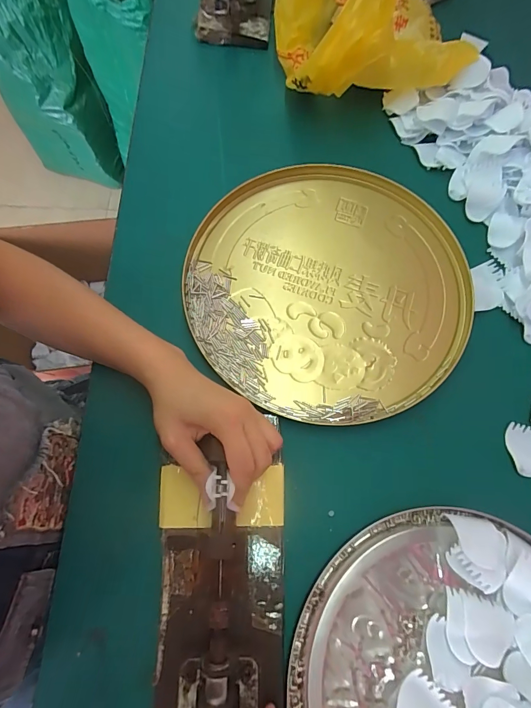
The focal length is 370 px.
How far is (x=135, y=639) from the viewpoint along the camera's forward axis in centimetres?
29.8

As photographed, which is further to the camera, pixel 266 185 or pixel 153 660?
pixel 266 185

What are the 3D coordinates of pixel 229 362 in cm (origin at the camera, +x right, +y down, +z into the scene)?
(-3.6, 0.9, 37.4)

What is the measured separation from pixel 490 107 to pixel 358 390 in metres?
0.384

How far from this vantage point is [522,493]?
34.3 centimetres

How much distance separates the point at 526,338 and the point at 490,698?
1.043 ft

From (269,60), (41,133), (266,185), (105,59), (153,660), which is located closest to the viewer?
(153,660)

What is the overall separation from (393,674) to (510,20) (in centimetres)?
97.1

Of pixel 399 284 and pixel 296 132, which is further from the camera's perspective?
pixel 296 132

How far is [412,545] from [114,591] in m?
0.254

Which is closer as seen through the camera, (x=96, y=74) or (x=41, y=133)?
(x=96, y=74)

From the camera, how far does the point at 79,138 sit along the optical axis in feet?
3.761

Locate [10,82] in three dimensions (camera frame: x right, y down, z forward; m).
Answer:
(-0.719, -0.766, 1.054)

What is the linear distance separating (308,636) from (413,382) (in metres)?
0.240

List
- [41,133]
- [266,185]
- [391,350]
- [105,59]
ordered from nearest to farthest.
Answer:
[391,350]
[266,185]
[105,59]
[41,133]

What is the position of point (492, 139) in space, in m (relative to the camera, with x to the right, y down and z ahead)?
(0.274, -0.258, 0.449)

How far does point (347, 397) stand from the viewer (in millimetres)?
366

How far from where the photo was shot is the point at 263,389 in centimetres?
36.8

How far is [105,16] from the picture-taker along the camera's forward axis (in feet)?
2.517

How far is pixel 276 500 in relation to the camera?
33.0 centimetres

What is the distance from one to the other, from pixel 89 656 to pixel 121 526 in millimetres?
94

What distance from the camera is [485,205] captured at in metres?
0.442

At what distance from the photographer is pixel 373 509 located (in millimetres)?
332
